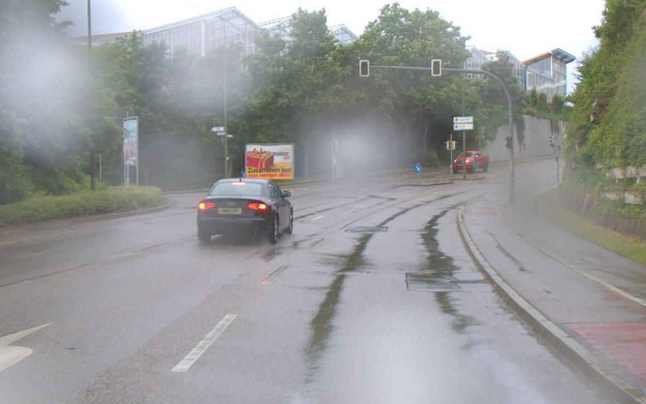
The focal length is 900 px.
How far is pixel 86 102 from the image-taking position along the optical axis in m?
30.9

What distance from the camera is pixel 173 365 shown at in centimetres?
726

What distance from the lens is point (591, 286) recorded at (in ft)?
38.8

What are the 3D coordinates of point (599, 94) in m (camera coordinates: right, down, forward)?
(10.47, -3.87, 33.57)

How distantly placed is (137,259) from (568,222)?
42.0 ft

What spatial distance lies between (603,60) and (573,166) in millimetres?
4073

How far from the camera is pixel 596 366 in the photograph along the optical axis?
7095mm

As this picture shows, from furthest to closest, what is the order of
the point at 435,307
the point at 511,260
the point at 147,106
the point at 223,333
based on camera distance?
the point at 147,106 > the point at 511,260 > the point at 435,307 > the point at 223,333

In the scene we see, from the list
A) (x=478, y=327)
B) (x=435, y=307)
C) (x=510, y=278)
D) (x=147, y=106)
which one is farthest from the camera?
(x=147, y=106)

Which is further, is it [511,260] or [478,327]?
[511,260]

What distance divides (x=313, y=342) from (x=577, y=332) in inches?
97.8

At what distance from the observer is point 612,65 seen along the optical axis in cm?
3162

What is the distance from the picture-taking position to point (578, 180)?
95.8 feet

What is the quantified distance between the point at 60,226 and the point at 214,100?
140ft

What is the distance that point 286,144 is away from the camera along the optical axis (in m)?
69.3

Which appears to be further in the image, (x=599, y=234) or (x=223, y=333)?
(x=599, y=234)

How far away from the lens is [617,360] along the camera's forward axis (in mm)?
7146

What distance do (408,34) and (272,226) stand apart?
6176 centimetres

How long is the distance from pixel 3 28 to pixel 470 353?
20.3m

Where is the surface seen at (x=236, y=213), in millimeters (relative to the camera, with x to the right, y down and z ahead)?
(-1824, 228, 19105)

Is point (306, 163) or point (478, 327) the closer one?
point (478, 327)

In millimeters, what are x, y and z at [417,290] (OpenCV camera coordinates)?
(1309, 1168, 12386)

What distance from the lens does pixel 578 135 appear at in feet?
111
